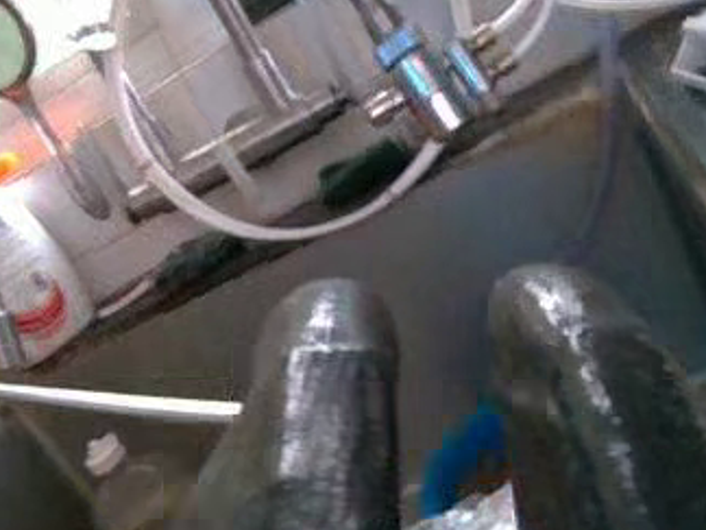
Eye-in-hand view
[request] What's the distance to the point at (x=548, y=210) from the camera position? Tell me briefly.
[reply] Its depth is about 21.5 in.
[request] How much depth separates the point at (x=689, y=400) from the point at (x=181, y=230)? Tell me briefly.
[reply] The point at (x=181, y=230) sits 23.2 in further back.
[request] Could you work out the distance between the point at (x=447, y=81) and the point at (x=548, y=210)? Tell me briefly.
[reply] approx 7.4 in
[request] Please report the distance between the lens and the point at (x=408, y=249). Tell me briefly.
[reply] The point at (x=408, y=249) sits about 22.6 in away.
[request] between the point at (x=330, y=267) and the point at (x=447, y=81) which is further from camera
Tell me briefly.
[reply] I think the point at (x=330, y=267).
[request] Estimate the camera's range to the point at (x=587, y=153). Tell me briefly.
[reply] The point at (x=587, y=153) sits about 20.9 in away.
